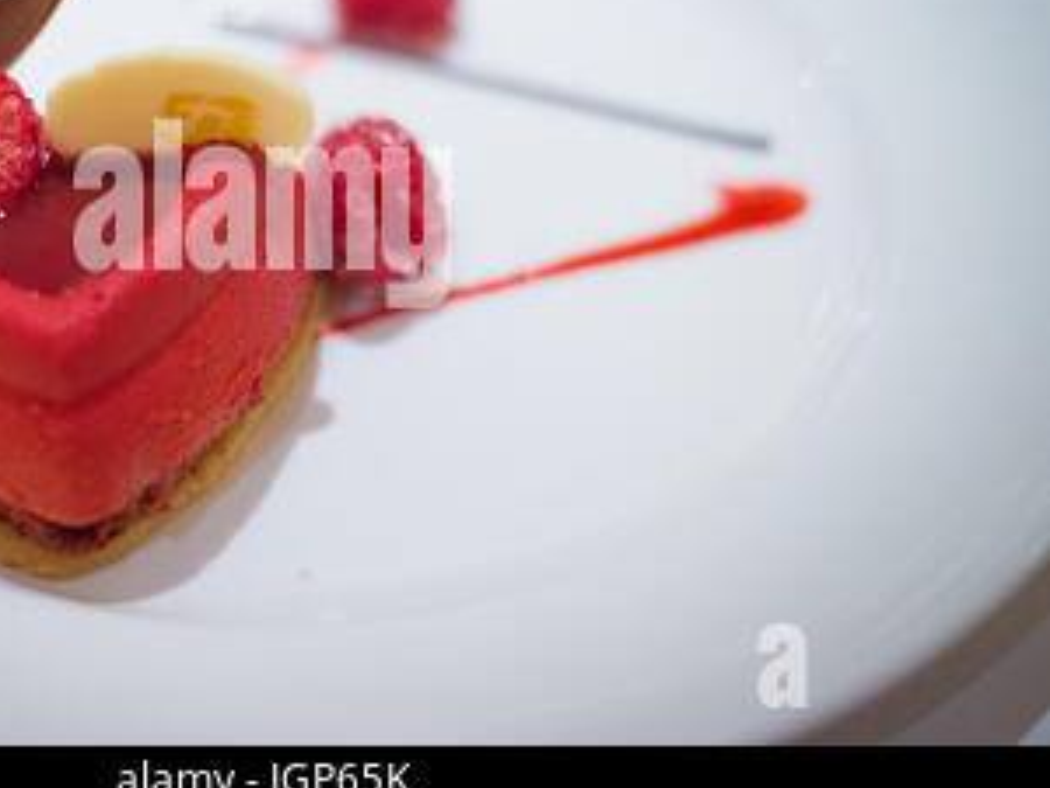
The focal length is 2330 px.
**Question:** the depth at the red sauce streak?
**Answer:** The distance from the camera to the red sauce streak is 0.330m.

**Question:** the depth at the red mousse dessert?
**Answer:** The distance from the camera to the red mousse dessert is 0.276m.

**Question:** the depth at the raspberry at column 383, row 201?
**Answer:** The distance from the camera to the raspberry at column 383, row 201 is 0.319m.

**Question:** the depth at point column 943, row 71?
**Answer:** The distance from the camera to point column 943, row 71 is 0.335m.

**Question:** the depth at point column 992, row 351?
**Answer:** The distance from the camera to point column 992, row 351 is 0.297m.

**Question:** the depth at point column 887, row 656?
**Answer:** The distance from the camera to point column 887, row 656 is 0.259m.

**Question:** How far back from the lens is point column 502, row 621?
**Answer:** As far as I can tell, point column 502, row 621 is 0.273m from the camera.

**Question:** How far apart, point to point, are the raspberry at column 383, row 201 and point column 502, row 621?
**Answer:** A string stretched from the raspberry at column 383, row 201 to point column 502, row 621 would measure 0.069m.

